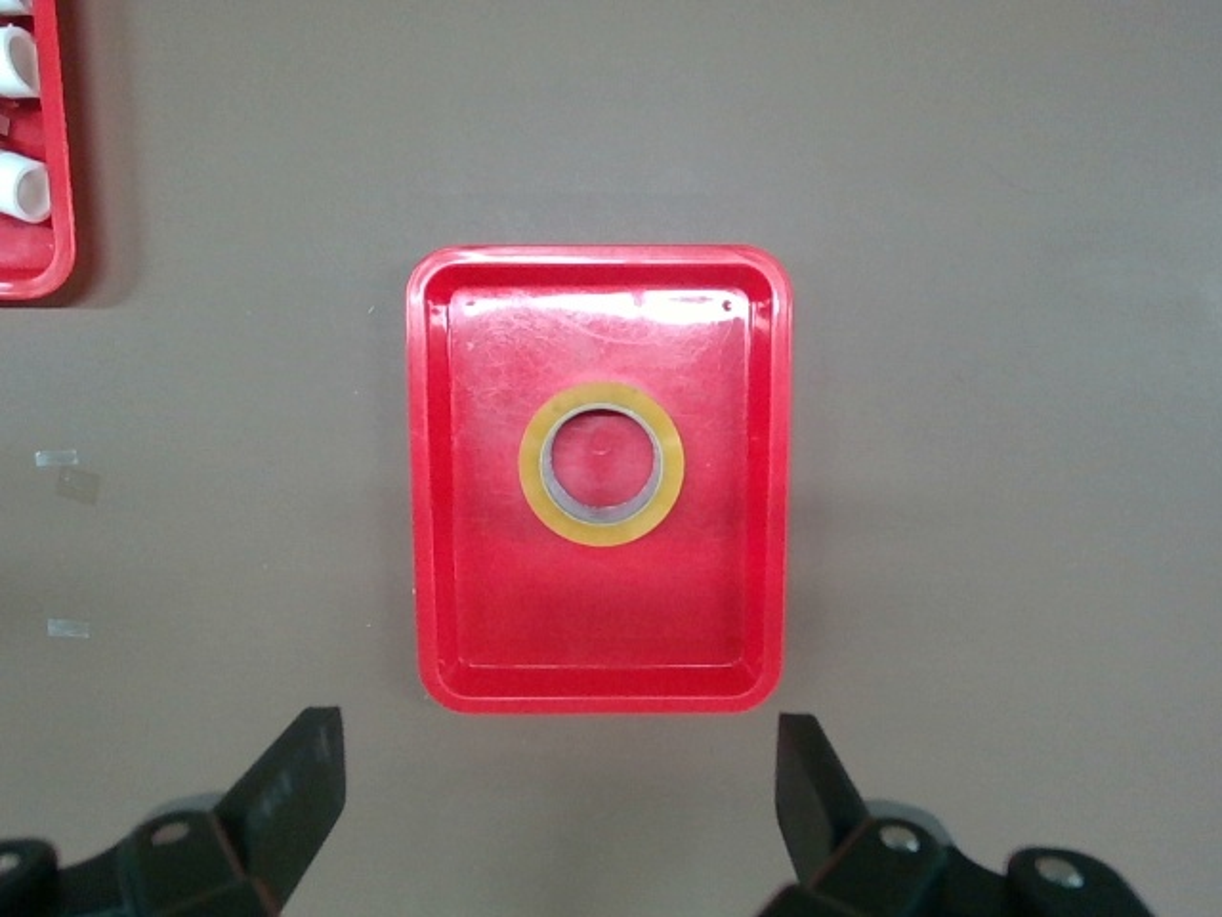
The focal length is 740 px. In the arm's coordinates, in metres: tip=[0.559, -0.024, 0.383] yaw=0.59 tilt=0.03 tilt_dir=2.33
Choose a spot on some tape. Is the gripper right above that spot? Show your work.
Tape: at (600, 526)
Going straight down, the gripper lands at: (599, 496)
Error right in the image: about 0.002 m
Error up in the image: about -0.013 m
Image right, in the arm's axes = (cos(yaw), sin(yaw)) = (cos(0.59), sin(0.59)) = (0.831, 0.556)
Image up, in the arm's axes = (-sin(yaw), cos(yaw)) = (-0.556, 0.831)
Move = error right * image right + error up * image up = 0.002 * (0.831, 0.556) + (-0.013) * (-0.556, 0.831) = (0.009, -0.010) m
New position = tip + move = (0.559, -0.024) + (0.009, -0.010) = (0.568, -0.034) m
Distance to move = sqrt(0.009^2 + (-0.010)^2) = 0.013 m
Lined up (within 0.02 m)? 0.013 < 0.02, so yes
